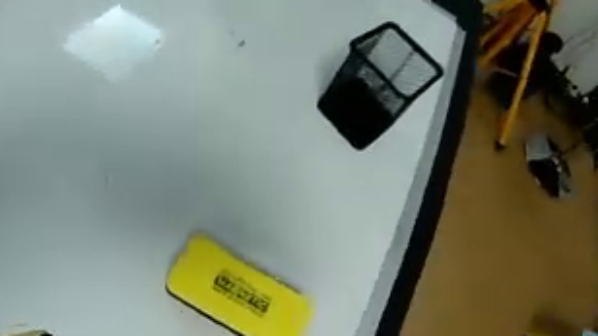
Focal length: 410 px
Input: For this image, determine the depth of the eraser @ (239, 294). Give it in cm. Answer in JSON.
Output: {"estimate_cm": 29.7}
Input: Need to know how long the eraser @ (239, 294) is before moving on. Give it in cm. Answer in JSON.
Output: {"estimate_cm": 11.4}
